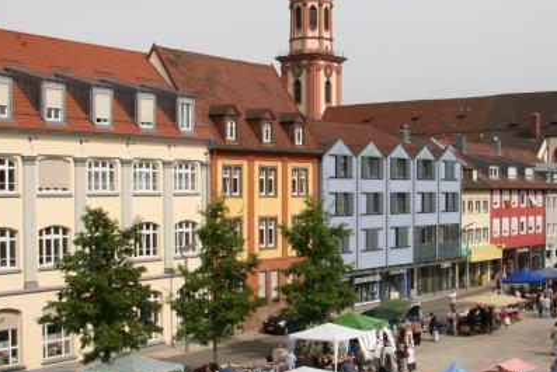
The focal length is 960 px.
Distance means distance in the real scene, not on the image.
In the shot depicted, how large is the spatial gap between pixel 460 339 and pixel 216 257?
1461 centimetres

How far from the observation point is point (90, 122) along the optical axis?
4025 centimetres

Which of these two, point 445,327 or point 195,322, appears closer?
point 195,322

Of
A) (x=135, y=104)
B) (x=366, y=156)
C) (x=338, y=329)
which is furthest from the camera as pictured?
(x=366, y=156)

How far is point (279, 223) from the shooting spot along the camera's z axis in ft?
162

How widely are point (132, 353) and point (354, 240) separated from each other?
2332cm

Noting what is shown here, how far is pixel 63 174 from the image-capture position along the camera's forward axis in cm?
3870

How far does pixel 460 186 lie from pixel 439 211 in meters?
3.88

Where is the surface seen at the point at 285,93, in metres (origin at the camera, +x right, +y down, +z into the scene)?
(0.44, -5.41, 56.47)

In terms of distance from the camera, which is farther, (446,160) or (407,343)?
(446,160)

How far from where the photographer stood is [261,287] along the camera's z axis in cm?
4825

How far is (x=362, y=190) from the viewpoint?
182 ft

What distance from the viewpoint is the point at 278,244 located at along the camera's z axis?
49381 millimetres

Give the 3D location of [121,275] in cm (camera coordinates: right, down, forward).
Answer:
(-490, 283, 3030)

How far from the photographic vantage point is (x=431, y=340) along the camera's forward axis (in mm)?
42718

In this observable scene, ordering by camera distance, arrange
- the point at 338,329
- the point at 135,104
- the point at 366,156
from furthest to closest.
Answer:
the point at 366,156 > the point at 135,104 > the point at 338,329

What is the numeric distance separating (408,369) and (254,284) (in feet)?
47.6

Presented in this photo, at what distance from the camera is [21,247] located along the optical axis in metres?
36.8

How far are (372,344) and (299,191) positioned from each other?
16.7m

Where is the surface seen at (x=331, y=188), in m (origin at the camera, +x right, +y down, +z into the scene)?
(2.96, 0.17, 52.75)

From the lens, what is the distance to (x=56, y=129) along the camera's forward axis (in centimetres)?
3816

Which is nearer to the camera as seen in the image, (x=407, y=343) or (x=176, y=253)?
(x=407, y=343)

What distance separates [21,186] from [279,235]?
16.2 m
